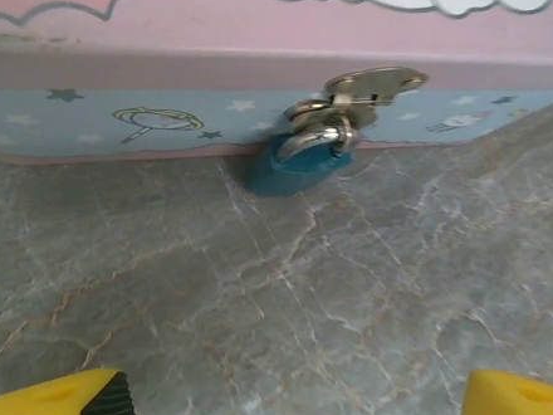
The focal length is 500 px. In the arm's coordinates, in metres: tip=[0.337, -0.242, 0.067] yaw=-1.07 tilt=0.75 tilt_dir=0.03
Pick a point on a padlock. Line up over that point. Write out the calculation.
Padlock: at (297, 161)
Spot straight below the gripper: (225, 365)
Gap right in the picture ~ 0.011 m
Gap up in the picture ~ 0.054 m
Picture right, in the arm's axes = (cos(yaw), sin(yaw)) = (cos(-1.07), sin(-1.07)) = (0.480, -0.877)
Picture up, in the arm's axes = (-sin(yaw), cos(yaw)) = (0.877, 0.480)
Move = gap right * picture right + gap up * picture up = 0.011 * (0.480, -0.877) + 0.054 * (0.877, 0.480) = (0.053, 0.016) m
New position = tip + move = (0.337, -0.242) + (0.053, 0.016) = (0.390, -0.226) m
Length of the move = sqrt(0.053**2 + 0.016**2) = 0.055 m
Lined up before the move (within 0.02 m)? 0.055 >= 0.02, so no
